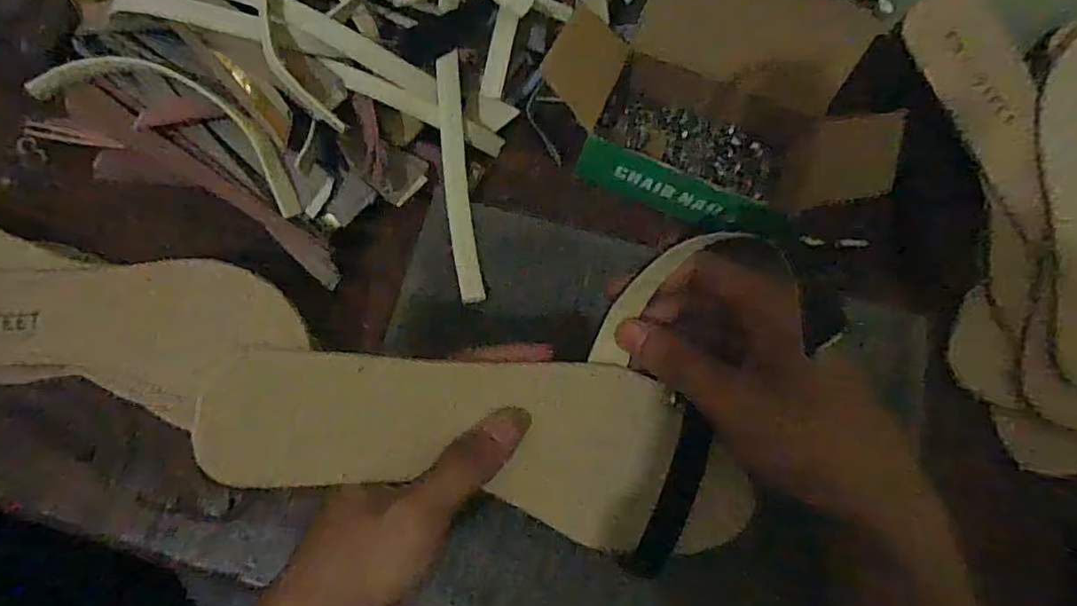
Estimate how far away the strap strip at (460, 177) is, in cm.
33.8
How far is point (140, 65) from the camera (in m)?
0.330
